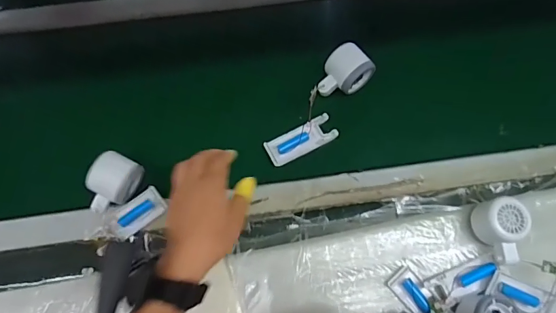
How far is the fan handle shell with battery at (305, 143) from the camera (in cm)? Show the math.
Edges: (271, 162), (336, 129)
Actual size ≈ 10.6 cm
Size in pixels = √((336 - 271)² + (162 - 129)²) = 73 px
Focal length ≈ 400 px
Depth = focal length · actual size / size in pixels = 400 · 10.6 / 73 = 58.1 cm
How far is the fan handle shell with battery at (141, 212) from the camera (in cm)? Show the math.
Edges: (110, 232), (162, 197)
Actual size ≈ 8.5 cm
Size in pixels = √((162 - 110)² + (232 - 197)²) = 63 px
Depth = focal length · actual size / size in pixels = 400 · 8.5 / 63 = 54.0 cm
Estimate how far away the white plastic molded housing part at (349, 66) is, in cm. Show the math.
Edges: (321, 95), (364, 52)
Actual size ≈ 9.0 cm
Size in pixels = √((364 - 321)² + (95 - 52)²) = 61 px
Depth = focal length · actual size / size in pixels = 400 · 9.0 / 61 = 59.0 cm
